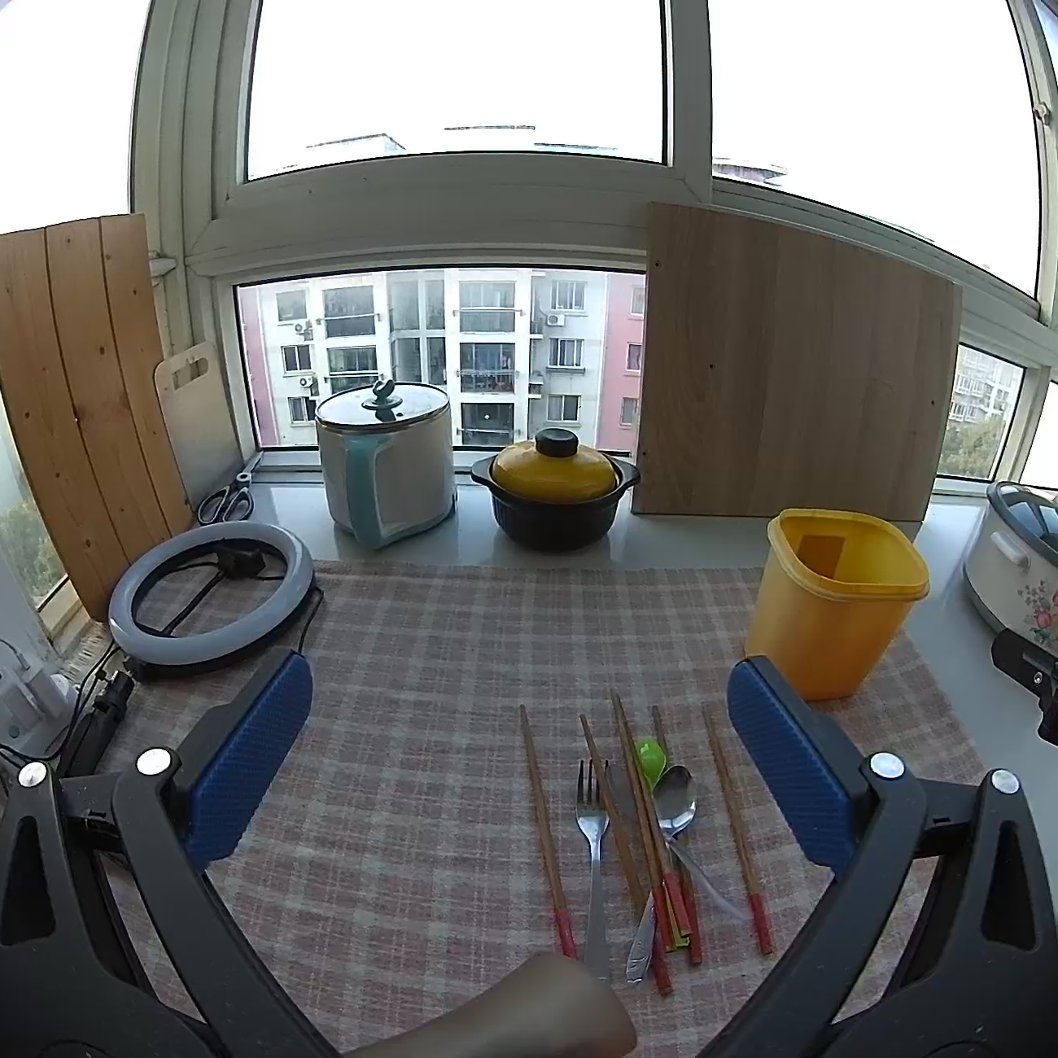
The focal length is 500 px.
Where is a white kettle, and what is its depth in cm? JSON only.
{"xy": [383, 435], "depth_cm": 52.0}
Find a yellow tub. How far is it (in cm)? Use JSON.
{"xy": [836, 553], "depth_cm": 40.6}
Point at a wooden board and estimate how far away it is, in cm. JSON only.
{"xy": [799, 358], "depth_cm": 57.1}
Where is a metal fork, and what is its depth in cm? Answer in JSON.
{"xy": [592, 820], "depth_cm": 29.8}
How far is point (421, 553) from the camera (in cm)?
57.4
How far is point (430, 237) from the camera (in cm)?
55.9
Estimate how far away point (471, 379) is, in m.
0.73
